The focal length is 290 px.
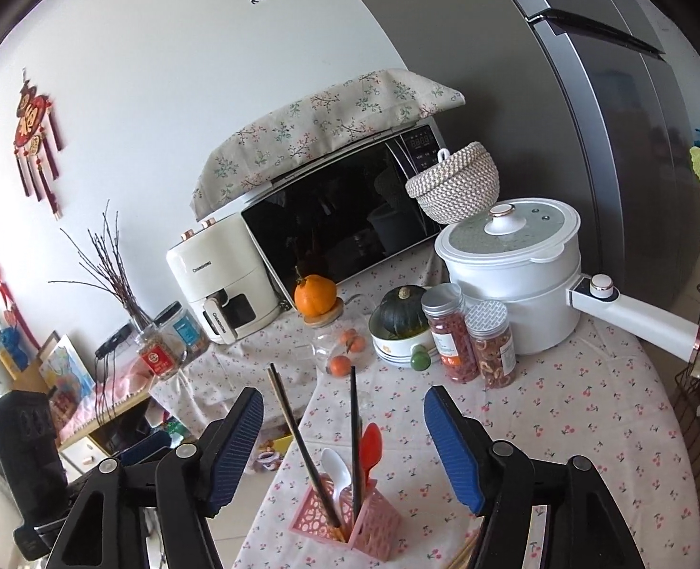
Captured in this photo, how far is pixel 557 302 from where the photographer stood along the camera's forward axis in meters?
0.322

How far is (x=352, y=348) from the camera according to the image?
58.6 cm

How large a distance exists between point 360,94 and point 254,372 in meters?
0.693

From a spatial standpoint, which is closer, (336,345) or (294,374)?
(336,345)

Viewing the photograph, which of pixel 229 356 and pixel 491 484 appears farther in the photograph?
pixel 229 356

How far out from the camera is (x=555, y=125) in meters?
0.403

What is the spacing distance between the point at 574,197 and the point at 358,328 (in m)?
0.530

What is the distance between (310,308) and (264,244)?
7.13 inches

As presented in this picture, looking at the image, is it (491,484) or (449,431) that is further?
(449,431)

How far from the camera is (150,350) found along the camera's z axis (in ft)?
2.153

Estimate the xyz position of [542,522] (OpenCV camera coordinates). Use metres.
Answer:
(0.203, 0.235, 0.175)

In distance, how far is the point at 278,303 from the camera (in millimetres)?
742

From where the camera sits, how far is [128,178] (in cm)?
72.6

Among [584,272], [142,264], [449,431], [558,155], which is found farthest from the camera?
[142,264]

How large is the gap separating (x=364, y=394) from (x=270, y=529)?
0.278 m

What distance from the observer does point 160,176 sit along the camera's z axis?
29.78 inches

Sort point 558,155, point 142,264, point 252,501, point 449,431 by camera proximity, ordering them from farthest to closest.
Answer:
1. point 142,264
2. point 252,501
3. point 558,155
4. point 449,431

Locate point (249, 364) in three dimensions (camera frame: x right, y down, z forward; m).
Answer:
(-0.258, 0.199, 0.698)

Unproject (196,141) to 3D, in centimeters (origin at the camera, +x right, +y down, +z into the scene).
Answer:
(-47.1, -46.3, 75.1)

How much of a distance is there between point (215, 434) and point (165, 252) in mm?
947

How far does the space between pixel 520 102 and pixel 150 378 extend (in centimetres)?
126.0

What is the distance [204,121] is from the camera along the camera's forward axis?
2.418 feet

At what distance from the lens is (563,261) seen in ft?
0.985
